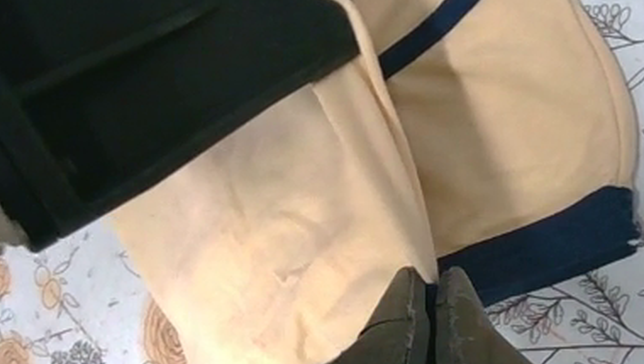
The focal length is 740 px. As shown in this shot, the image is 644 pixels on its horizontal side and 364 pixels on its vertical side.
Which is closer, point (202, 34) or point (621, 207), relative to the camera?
point (202, 34)

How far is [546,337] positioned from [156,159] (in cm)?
11.3

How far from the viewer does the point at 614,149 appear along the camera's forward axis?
7.26 inches

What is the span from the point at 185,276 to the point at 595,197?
0.415ft

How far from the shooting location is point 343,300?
7.71 inches

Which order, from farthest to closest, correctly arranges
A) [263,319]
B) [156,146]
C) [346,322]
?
[263,319] → [346,322] → [156,146]

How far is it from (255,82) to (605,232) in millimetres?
96

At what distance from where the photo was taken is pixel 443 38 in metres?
0.22

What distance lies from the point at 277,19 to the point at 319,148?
0.04 metres

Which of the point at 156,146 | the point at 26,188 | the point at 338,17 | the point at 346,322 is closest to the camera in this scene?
the point at 26,188

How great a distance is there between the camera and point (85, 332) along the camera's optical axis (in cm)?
31.0

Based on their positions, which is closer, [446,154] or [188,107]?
[188,107]

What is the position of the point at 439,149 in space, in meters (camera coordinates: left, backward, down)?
(-0.035, -0.211, -0.009)

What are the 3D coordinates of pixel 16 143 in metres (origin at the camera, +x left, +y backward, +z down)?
(0.047, -0.123, -0.006)

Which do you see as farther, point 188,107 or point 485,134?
point 485,134

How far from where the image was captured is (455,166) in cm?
20.8

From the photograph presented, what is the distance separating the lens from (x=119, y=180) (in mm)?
140

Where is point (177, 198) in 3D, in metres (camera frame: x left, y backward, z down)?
(0.042, -0.229, 0.005)

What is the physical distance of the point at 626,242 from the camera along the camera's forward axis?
180 mm

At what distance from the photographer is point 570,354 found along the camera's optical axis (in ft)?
0.62

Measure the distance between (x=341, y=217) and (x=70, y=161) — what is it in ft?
0.23

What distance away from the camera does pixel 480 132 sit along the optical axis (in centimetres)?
20.6

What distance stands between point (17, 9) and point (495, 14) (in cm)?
12.6
